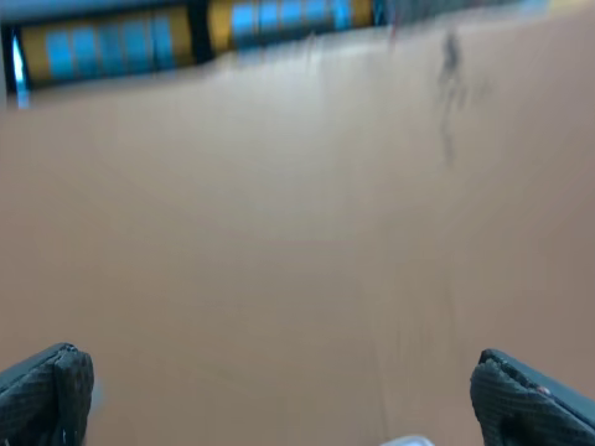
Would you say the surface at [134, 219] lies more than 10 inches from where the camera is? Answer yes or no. Yes
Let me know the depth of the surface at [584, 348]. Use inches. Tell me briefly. Somewhere near 26.7 inches.
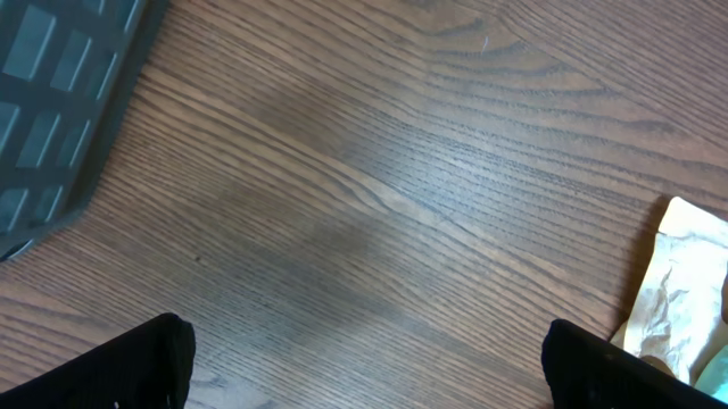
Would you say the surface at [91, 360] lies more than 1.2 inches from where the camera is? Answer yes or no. Yes
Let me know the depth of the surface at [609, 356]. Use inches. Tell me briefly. Somewhere near 2.9 inches.
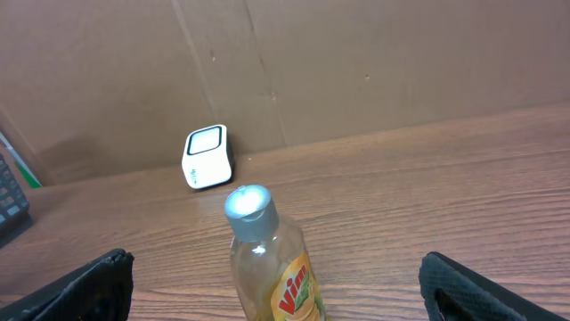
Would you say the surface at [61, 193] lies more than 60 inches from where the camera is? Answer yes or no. No
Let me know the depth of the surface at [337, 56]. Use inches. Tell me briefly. Somewhere near 21.4 inches.
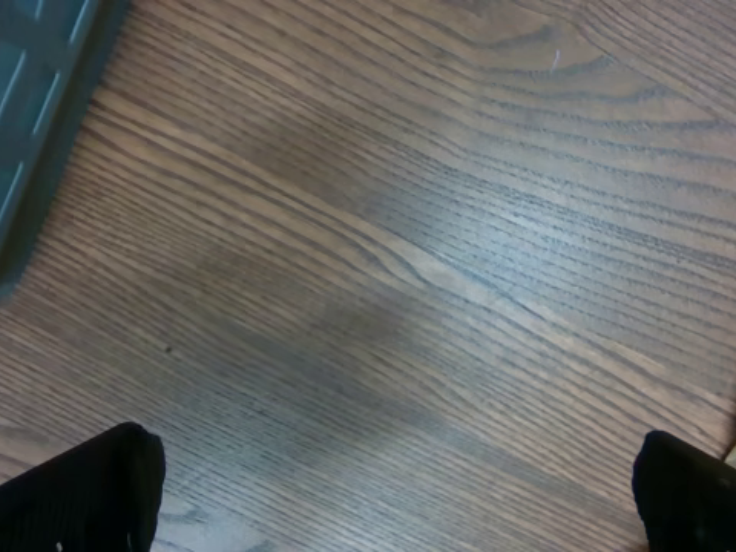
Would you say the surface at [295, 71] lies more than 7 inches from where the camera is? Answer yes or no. Yes
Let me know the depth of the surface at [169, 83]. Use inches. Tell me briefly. Somewhere near 9.2 inches.
